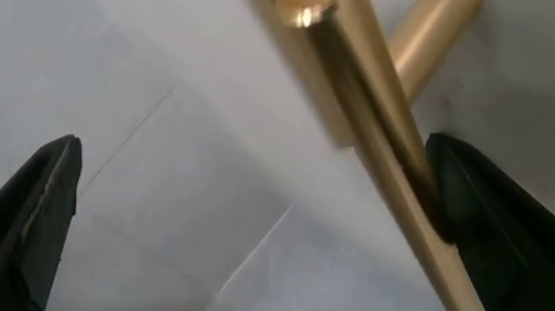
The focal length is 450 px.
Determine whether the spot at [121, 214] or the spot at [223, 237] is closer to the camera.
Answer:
the spot at [121, 214]
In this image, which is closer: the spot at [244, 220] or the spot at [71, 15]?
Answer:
the spot at [71, 15]
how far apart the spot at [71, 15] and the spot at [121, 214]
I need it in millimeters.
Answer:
276mm
